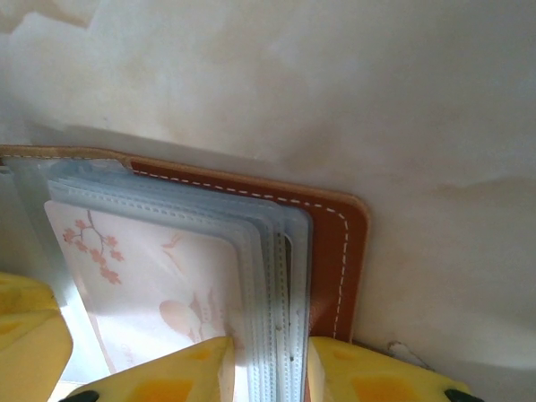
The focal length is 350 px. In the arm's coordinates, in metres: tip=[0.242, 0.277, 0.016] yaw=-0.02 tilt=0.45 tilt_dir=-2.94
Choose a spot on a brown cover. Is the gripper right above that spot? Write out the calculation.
Brown cover: at (336, 260)
Going straight down, the gripper lands at: (273, 352)
Gap right in the image ≈ 0.013 m
Gap up in the image ≈ 0.033 m
Image right, in the arm's axes = (cos(yaw), sin(yaw)) = (cos(-0.02), sin(-0.02)) = (1.000, -0.020)
Image up, in the arm's axes = (-sin(yaw), cos(yaw)) = (0.020, 1.000)
Move = gap right * image right + gap up * image up = 0.013 * (1.000, -0.020) + 0.033 * (0.020, 1.000) = (0.014, 0.033) m
Target = tip + move = (0.242, 0.277) + (0.014, 0.033) = (0.256, 0.310) m
Distance to move = sqrt(0.014^2 + 0.033^2) = 0.036 m
Lined up (within 0.02 m)? 0.036 >= 0.02, so no
